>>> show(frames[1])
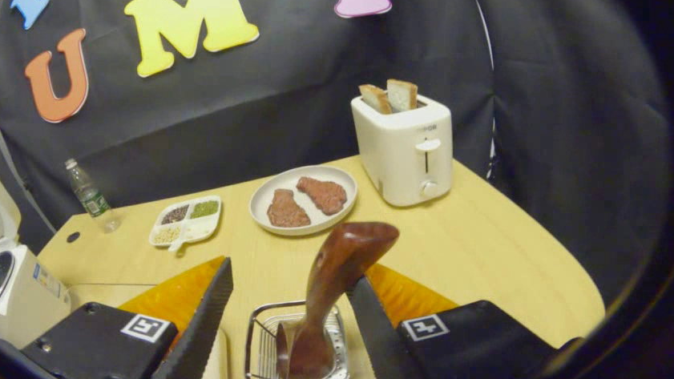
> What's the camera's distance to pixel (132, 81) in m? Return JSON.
{"result_m": 0.463}
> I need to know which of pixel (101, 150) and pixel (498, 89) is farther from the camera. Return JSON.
{"result": "pixel (498, 89)"}
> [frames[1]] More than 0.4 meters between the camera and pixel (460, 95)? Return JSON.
{"result": true}
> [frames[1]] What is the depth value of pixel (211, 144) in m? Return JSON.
{"result_m": 0.609}
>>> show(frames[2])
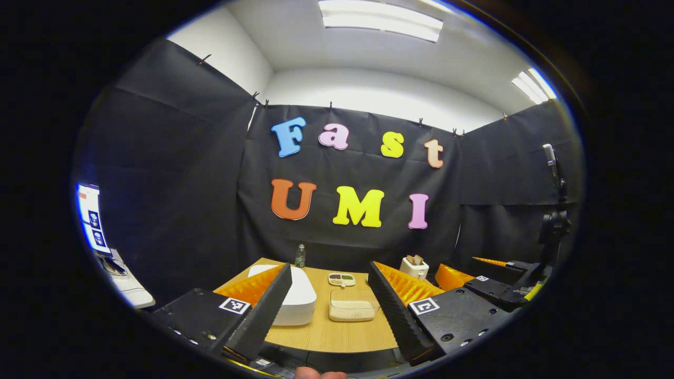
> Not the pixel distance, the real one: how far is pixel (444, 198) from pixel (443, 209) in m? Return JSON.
{"result_m": 0.087}
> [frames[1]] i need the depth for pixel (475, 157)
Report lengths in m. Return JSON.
{"result_m": 0.860}
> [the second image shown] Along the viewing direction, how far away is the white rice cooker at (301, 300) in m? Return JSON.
{"result_m": 0.404}
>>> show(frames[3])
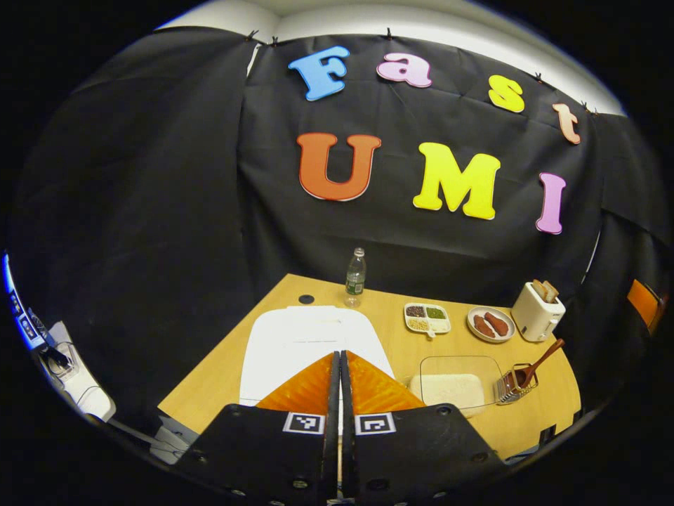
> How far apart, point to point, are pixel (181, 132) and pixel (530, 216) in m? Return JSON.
{"result_m": 1.336}
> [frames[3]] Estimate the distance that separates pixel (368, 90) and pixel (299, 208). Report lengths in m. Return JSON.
{"result_m": 0.595}
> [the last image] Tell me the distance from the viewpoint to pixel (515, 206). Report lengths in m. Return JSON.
{"result_m": 0.656}
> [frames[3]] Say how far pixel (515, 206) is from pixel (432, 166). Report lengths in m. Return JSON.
{"result_m": 0.384}
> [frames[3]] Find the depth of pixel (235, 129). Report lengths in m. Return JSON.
{"result_m": 0.692}
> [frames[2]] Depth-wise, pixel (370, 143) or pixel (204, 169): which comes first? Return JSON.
{"result": "pixel (204, 169)"}
